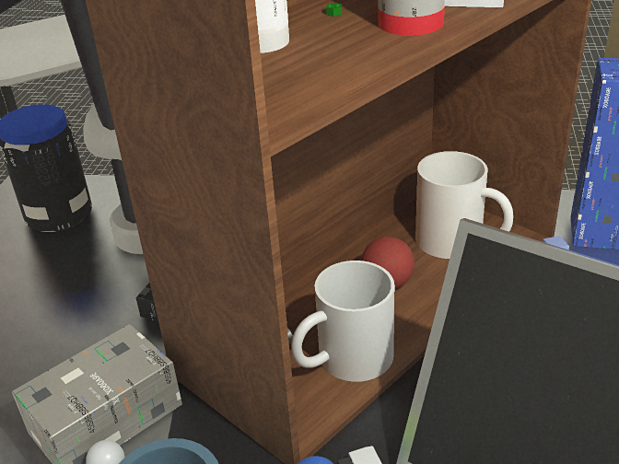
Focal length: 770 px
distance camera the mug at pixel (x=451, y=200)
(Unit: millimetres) ~823 millimetres
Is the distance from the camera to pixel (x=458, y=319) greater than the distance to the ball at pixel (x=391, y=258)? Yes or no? no
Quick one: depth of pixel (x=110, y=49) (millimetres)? ~545 millimetres
